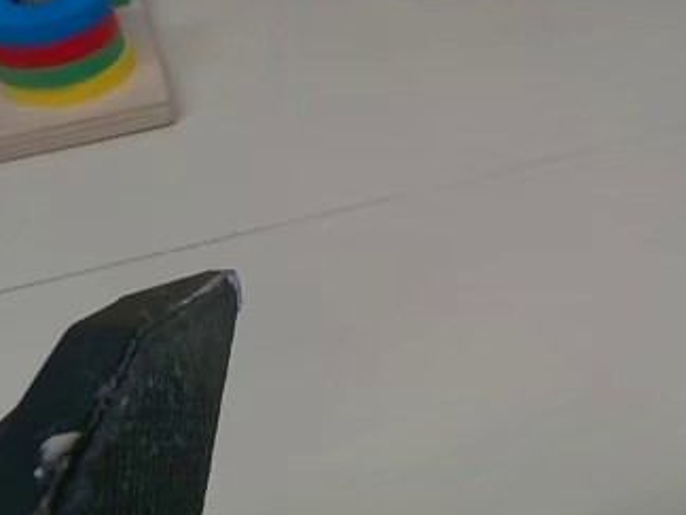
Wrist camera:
[request] How far is the spot at pixel column 248, row 107 located from the spot at pixel column 200, row 346 (centimetres)? Just the number.
[reply] 24.9
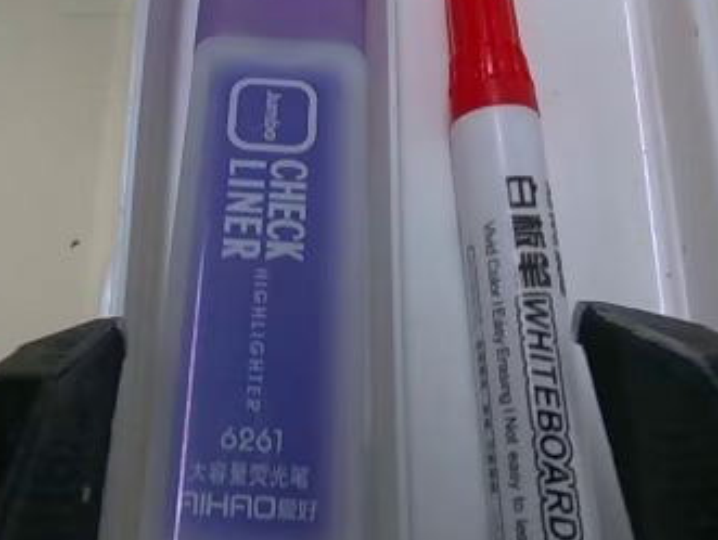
[request] How far is the spot at pixel column 482, row 306 located from the spot at pixel column 285, row 326 (centimetres)? Just the number.
[reply] 2.8
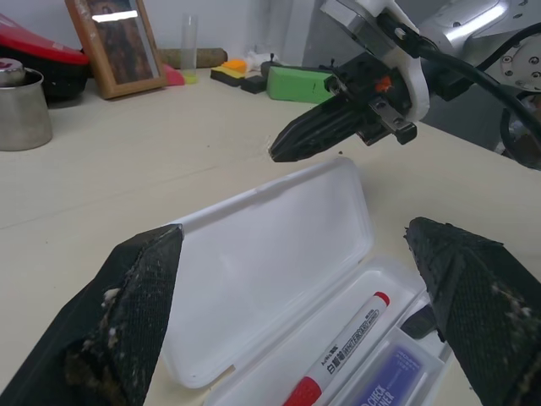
[request] How far is the spot at pixel column 226, row 284 located from the spot at pixel column 133, row 378 (centimetres)? Just the number.
[reply] 13.1
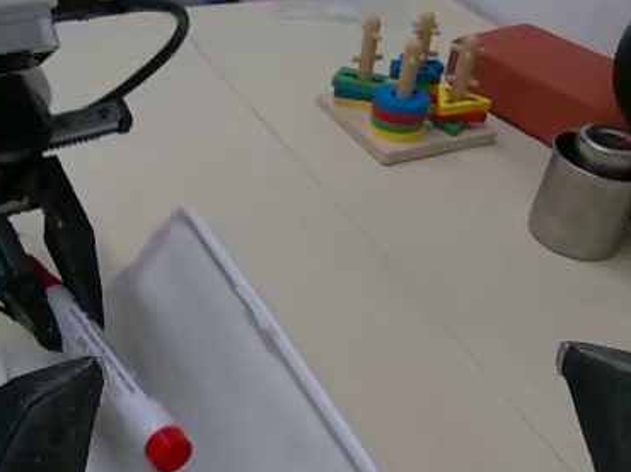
[request] How far is the spot at pixel column 318, row 438 located from the spot at pixel column 623, row 65 (centimetres)? Just the number.
[reply] 41.6
